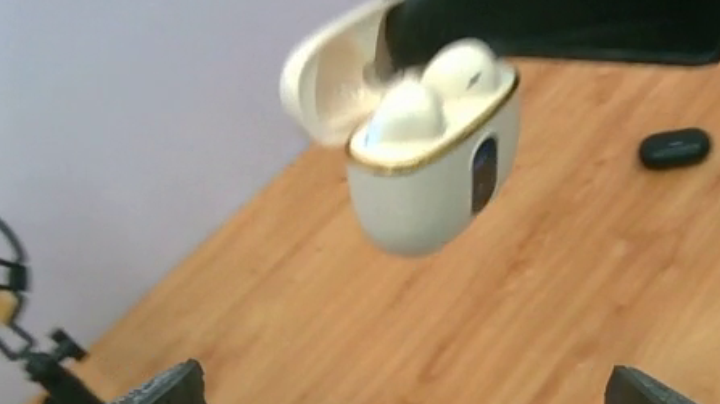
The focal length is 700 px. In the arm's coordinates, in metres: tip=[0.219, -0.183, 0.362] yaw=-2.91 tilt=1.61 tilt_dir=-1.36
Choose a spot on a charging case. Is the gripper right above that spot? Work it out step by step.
Charging case: at (426, 184)
Where the gripper would land: below the picture
Gap right in the picture: about 0.014 m
Gap up in the picture: about 0.024 m
Picture right, in the arm's axes = (cos(yaw), sin(yaw)) = (cos(-2.91), sin(-2.91)) = (-0.973, -0.230)
Picture up, in the arm's axes = (-sin(yaw), cos(yaw)) = (0.230, -0.973)
Move = gap right * picture right + gap up * picture up = 0.014 * (-0.973, -0.230) + 0.024 * (0.230, -0.973) = (-0.008, -0.027) m
Target = tip + move = (0.219, -0.183) + (-0.008, -0.027) = (0.211, -0.210) m
Distance to move = sqrt((-0.008)^2 + (-0.027)^2) = 0.028 m
Lined up (within 0.02 m)? 0.028 >= 0.02, so no
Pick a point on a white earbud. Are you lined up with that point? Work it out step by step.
White earbud: at (463, 68)
Where the gripper would land: below the picture
Gap right in the picture: about 0.025 m
Gap up in the picture: about 0.052 m
Picture right, in the arm's axes = (cos(yaw), sin(yaw)) = (cos(-2.91), sin(-2.91)) = (-0.973, -0.230)
Picture up, in the arm's axes = (-sin(yaw), cos(yaw)) = (0.230, -0.973)
Move = gap right * picture right + gap up * picture up = 0.025 * (-0.973, -0.230) + 0.052 * (0.230, -0.973) = (-0.012, -0.056) m
Target = tip + move = (0.219, -0.183) + (-0.012, -0.056) = (0.207, -0.239) m
Distance to move = sqrt((-0.012)^2 + (-0.056)^2) = 0.057 m
Lined up (within 0.02 m)? 0.057 >= 0.02, so no
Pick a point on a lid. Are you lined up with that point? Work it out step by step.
Lid: at (331, 87)
Where the gripper would land: below the picture
Gap right in the picture: about -0.002 m
Gap up in the picture: about 0.044 m
Picture right, in the arm's axes = (cos(yaw), sin(yaw)) = (cos(-2.91), sin(-2.91)) = (-0.973, -0.230)
Picture up, in the arm's axes = (-sin(yaw), cos(yaw)) = (0.230, -0.973)
Move = gap right * picture right + gap up * picture up = -0.002 * (-0.973, -0.230) + 0.044 * (0.230, -0.973) = (0.012, -0.042) m
Target = tip + move = (0.219, -0.183) + (0.012, -0.042) = (0.231, -0.225) m
Distance to move = sqrt(0.012^2 + (-0.042)^2) = 0.044 m
Lined up (within 0.02 m)? 0.044 >= 0.02, so no
